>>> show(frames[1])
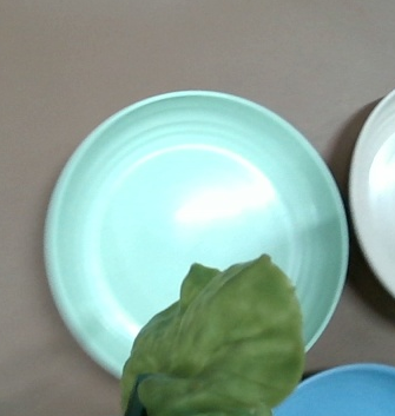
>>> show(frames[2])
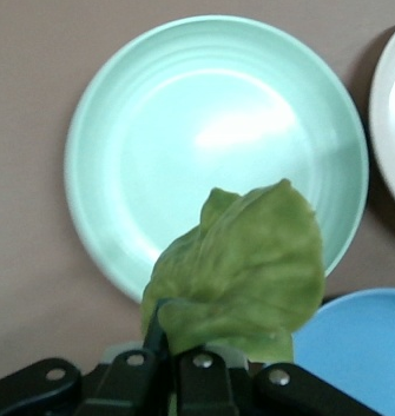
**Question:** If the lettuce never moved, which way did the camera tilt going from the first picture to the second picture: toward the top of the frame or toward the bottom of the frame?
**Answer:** toward the bottom of the frame

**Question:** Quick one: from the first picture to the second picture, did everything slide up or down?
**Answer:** up

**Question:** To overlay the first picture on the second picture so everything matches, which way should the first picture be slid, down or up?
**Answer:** up

